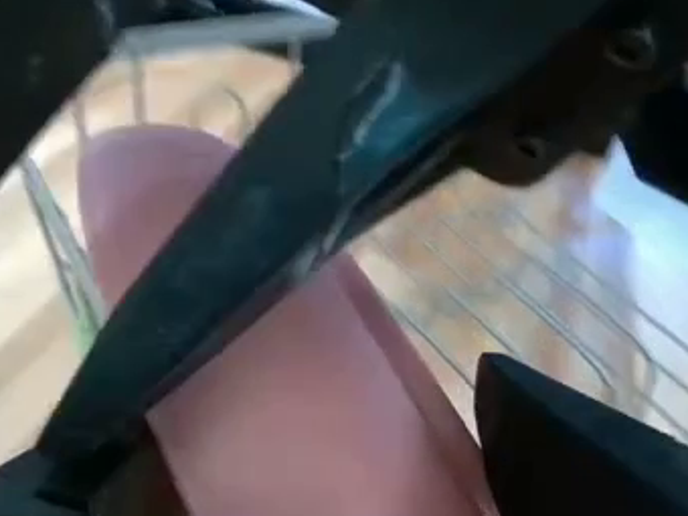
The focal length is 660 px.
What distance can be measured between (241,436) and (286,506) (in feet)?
0.035

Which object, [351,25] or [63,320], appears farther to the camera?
[63,320]

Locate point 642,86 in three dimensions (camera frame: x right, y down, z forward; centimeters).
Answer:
(3.5, -2.0, 8.2)

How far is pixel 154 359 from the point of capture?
64mm

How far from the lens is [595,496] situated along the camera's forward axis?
73 mm

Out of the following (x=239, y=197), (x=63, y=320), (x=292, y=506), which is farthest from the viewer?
(x=63, y=320)

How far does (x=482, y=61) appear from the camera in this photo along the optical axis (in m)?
0.066

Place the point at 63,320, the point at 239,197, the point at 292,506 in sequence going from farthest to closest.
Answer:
the point at 63,320
the point at 292,506
the point at 239,197

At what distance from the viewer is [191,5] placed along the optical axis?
0.626 meters

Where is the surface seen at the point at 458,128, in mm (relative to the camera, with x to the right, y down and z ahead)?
(11, -13, 68)

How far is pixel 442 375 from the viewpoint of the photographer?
0.350 metres

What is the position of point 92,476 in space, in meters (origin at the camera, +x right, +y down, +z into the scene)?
(-0.025, 0.022, 0.062)

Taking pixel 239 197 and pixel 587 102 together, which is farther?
pixel 587 102

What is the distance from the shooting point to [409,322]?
374 millimetres

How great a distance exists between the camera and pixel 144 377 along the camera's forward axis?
0.212 ft

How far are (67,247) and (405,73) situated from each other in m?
0.344

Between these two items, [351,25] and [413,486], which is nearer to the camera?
[351,25]

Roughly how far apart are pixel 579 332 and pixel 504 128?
32.4cm

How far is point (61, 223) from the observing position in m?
0.379

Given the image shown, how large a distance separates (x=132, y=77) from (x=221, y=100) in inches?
2.99

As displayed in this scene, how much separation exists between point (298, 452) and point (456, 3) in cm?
5.7

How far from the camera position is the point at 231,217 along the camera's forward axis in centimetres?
6.3

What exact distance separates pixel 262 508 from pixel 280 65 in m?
0.551
